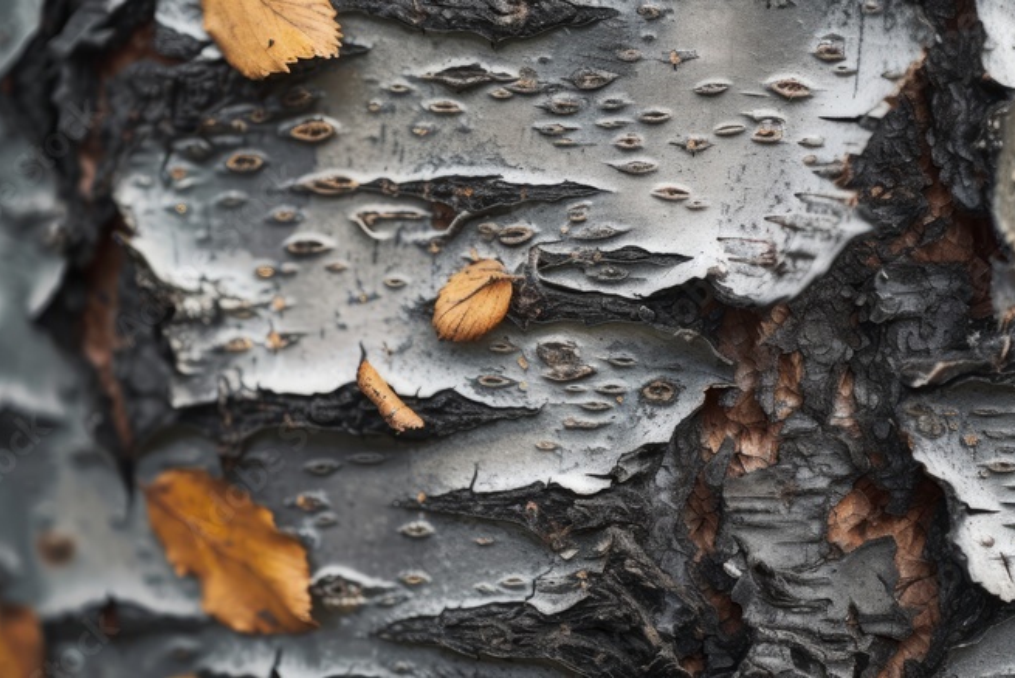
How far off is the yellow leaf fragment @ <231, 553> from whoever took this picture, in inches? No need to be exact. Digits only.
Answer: 7
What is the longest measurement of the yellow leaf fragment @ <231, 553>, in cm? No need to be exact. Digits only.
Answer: 3
